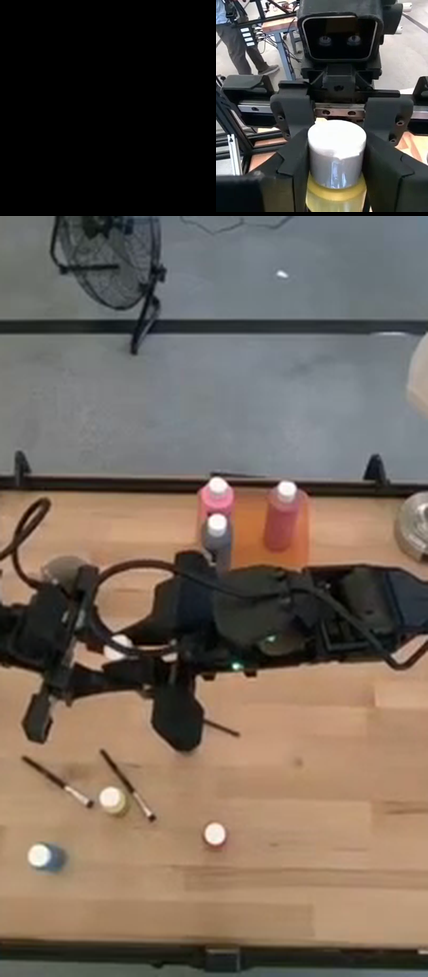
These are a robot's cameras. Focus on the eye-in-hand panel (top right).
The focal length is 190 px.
**Question:** Estimate the cap at (336, 144)'s real width, not how big it looks in the image. (in centimetres) Roughly is fine. Digits only.
**Answer:** 2

**Question:** How far is the table at (277, 24) from where the picture was taken, in centimetres? Roughly is fine. Digits only.
**Answer:** 157

